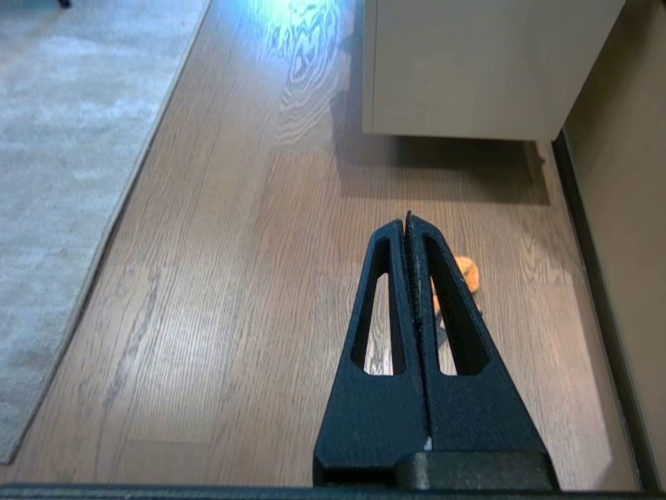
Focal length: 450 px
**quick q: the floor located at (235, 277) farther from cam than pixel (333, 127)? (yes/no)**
No

